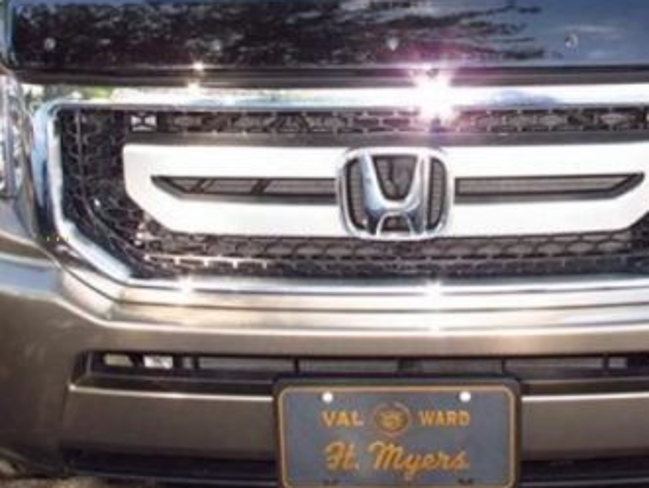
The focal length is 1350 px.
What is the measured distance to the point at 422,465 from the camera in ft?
7.33

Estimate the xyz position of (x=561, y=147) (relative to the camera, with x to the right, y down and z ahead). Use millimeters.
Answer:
(378, -153, 2130)

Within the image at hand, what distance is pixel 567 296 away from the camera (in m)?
2.15

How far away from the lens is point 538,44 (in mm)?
2065

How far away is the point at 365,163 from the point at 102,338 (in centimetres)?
51

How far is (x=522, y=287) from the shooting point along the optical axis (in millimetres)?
2174

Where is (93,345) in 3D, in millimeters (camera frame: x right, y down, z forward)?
(-372, 163, 2250)

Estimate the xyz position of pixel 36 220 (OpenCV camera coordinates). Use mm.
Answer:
(-476, -41, 2298)

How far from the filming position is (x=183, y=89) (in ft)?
7.12

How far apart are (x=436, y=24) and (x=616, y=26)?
28 centimetres

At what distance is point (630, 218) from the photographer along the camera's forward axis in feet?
7.09

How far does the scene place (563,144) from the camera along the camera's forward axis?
6.99 feet

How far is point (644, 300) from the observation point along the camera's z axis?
7.02ft

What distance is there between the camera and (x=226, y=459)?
2308 millimetres

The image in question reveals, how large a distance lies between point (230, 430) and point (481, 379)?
0.42m

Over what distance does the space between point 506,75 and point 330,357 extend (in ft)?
1.74

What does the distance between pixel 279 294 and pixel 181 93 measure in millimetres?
361

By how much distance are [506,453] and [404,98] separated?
1.97ft
